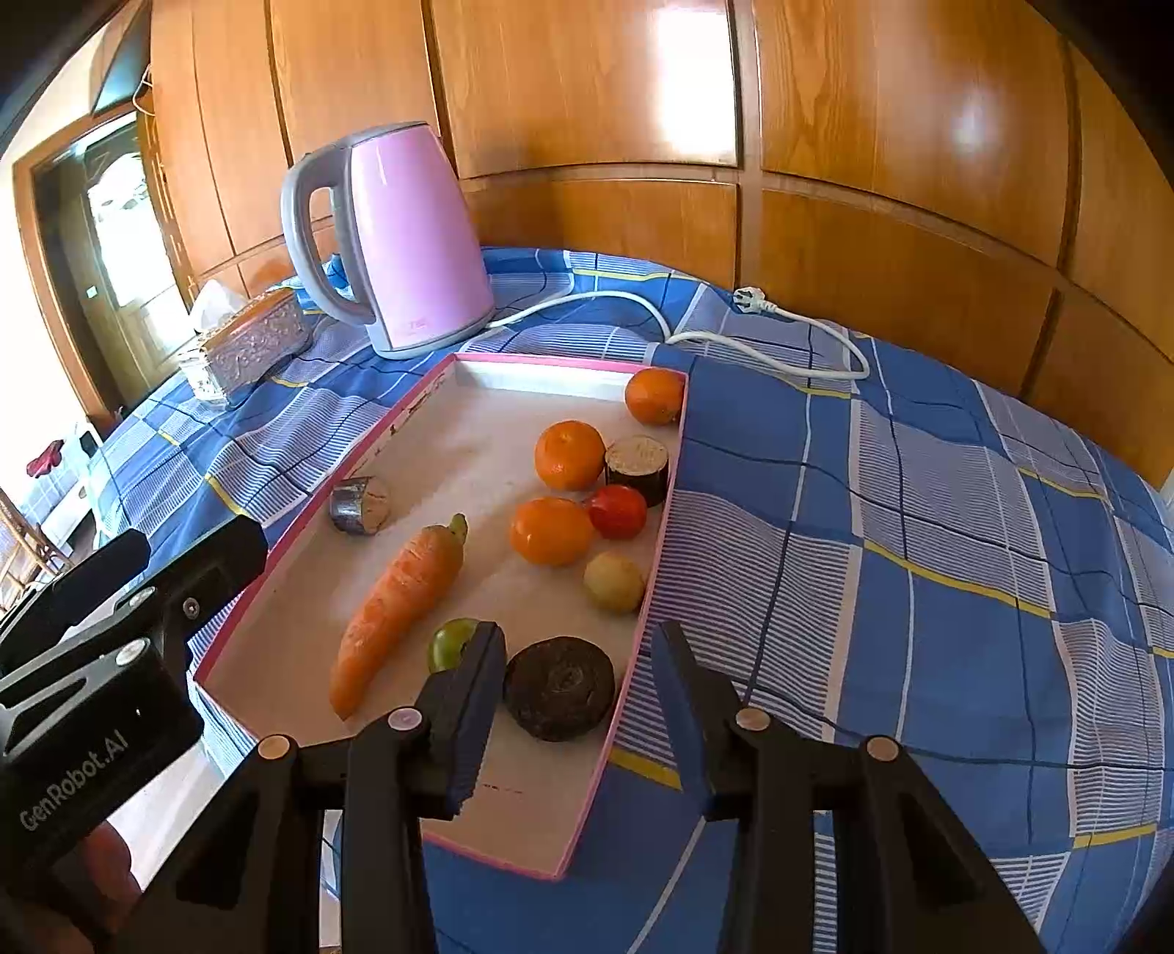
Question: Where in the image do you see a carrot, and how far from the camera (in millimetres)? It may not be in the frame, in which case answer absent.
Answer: (400, 595), 186 millimetres

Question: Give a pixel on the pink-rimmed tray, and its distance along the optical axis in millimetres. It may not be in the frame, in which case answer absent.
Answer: (412, 419), 302 millimetres

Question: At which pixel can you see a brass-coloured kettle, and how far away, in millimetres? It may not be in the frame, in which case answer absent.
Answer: absent

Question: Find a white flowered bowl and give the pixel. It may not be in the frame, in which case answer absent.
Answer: absent

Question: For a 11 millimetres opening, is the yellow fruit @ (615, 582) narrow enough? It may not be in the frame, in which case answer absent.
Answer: no

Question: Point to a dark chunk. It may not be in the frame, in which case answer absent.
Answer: (358, 503)

